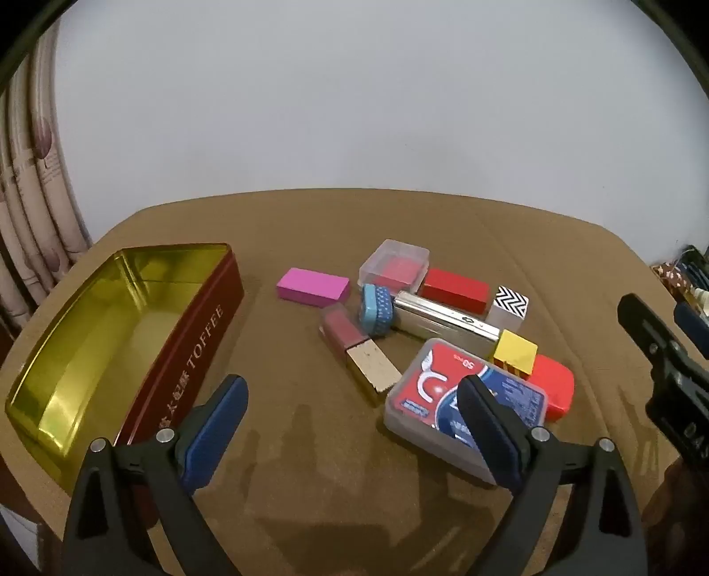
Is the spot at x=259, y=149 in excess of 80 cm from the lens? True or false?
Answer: false
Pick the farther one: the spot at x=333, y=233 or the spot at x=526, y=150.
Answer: the spot at x=526, y=150
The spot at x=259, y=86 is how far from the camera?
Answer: approximately 34.7 cm
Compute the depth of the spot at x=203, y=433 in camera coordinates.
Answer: approximately 6.5 cm
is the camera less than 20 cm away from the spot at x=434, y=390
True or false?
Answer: true
